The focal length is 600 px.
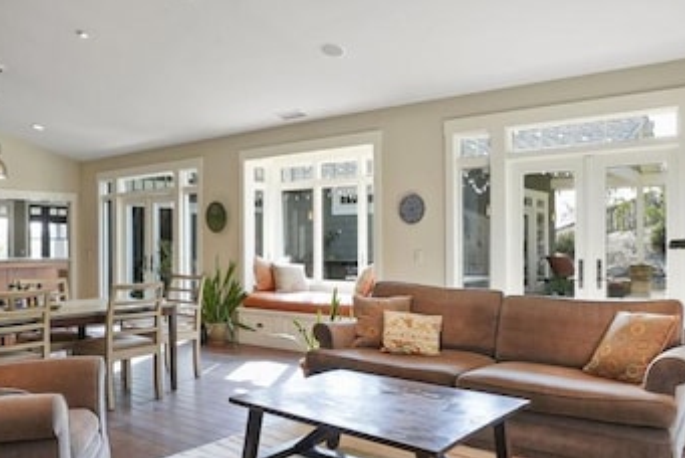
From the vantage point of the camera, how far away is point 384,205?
622 cm

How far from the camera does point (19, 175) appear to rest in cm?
891

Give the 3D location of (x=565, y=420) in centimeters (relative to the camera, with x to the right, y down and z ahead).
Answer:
(122, 106, 333)

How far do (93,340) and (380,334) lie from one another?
7.44 ft

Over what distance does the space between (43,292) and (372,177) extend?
151 inches

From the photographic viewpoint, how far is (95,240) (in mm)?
9504

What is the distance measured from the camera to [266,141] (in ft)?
23.8

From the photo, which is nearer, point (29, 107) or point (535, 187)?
point (535, 187)

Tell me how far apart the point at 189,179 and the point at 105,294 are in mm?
2523

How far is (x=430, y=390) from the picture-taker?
3.19 meters

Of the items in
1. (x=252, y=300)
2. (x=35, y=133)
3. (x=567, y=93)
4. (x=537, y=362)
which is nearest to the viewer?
(x=537, y=362)

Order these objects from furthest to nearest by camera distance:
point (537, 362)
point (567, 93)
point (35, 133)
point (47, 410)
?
1. point (35, 133)
2. point (567, 93)
3. point (537, 362)
4. point (47, 410)

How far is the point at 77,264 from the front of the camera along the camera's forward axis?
31.6 feet

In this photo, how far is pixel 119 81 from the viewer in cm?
630

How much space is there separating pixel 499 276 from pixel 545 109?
1.51m

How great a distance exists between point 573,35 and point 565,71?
0.60 m

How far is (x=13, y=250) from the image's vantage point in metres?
9.06

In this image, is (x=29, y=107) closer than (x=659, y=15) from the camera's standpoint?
No

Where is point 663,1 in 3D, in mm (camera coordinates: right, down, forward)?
(2047, -1450, 3965)

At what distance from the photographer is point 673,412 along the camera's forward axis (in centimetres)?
303

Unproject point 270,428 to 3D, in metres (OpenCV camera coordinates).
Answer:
(-0.48, 1.31, 3.90)

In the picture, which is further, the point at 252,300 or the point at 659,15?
the point at 252,300

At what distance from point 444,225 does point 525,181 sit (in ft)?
2.73
